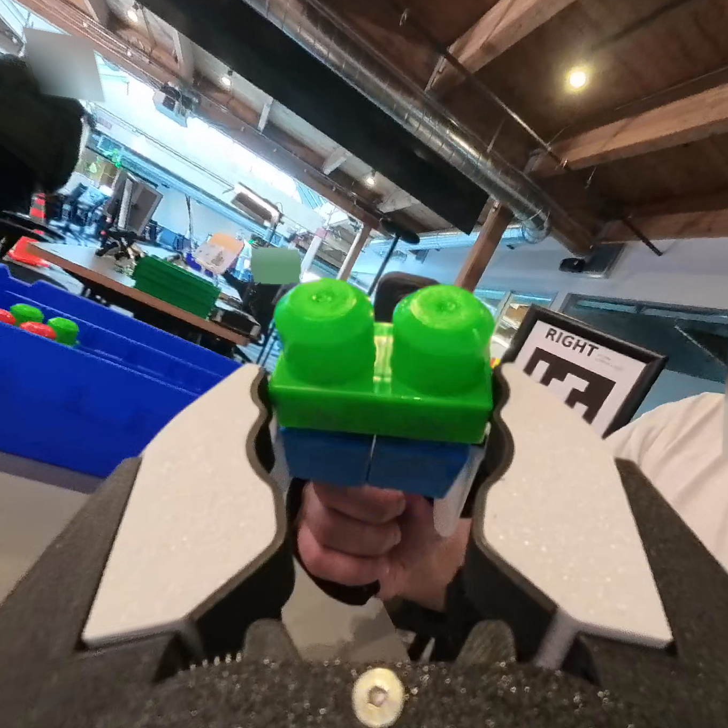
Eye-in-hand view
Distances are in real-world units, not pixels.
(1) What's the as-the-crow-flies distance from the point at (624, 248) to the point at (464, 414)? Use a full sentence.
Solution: Between the point at (624, 248) and the point at (464, 414), the distance is 495.0 cm.
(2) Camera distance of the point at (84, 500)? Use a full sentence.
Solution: The point at (84, 500) appears at a camera distance of 33.5 cm.
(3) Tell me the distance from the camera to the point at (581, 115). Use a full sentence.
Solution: The range from the camera to the point at (581, 115) is 368.2 cm.
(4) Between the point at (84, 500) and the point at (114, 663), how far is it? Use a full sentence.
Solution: Taking depth into account, the point at (114, 663) and the point at (84, 500) are 34.1 cm apart.
